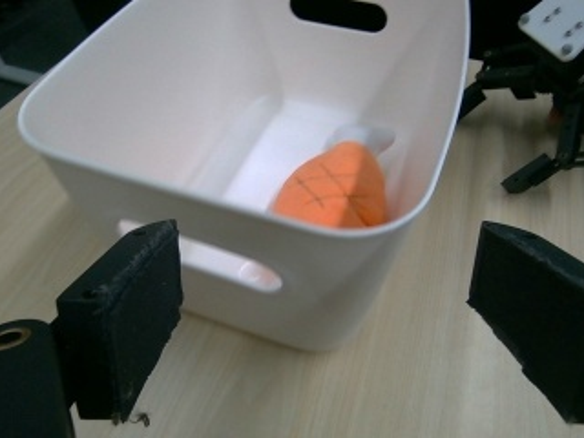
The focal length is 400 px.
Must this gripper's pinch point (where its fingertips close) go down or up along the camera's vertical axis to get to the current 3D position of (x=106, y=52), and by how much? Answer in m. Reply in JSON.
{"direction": "up", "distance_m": 0.110}

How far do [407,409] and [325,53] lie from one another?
11.47 inches

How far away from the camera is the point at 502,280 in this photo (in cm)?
8.7

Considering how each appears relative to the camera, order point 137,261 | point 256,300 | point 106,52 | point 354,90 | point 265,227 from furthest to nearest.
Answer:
point 354,90, point 106,52, point 256,300, point 265,227, point 137,261

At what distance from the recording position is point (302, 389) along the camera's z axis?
0.25m

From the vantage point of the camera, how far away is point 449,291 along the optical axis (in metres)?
0.29

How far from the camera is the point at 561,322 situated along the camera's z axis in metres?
0.07

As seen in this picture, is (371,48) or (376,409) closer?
(376,409)

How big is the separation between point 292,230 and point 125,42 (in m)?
0.18

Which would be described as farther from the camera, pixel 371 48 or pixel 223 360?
pixel 371 48

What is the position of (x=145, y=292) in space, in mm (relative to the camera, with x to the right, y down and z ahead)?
(-29, 14, 77)

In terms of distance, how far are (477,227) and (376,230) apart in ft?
0.68

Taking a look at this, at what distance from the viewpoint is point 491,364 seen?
10.15 inches

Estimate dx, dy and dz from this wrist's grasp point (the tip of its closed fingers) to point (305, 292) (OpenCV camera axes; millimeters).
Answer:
(-3, 28, 80)

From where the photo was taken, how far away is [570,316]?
0.07m

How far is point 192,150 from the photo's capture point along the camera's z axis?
1.118ft

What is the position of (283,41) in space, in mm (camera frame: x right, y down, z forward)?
(-7, -162, 360)

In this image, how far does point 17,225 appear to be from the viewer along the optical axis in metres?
0.32

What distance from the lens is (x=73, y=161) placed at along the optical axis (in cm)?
18.4

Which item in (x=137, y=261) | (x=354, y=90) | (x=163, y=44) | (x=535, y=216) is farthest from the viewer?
(x=354, y=90)

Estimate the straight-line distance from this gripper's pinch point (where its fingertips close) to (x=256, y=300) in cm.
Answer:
11.3

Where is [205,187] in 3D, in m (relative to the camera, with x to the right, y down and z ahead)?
(-0.074, -0.027, 0.338)

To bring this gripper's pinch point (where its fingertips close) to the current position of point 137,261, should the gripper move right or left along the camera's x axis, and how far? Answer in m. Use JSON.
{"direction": "left", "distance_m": 0.039}

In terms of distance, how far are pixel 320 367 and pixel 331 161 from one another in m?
0.14

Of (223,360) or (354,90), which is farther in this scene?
(354,90)

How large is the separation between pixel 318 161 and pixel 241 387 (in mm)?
165

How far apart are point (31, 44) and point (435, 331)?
219.4 cm
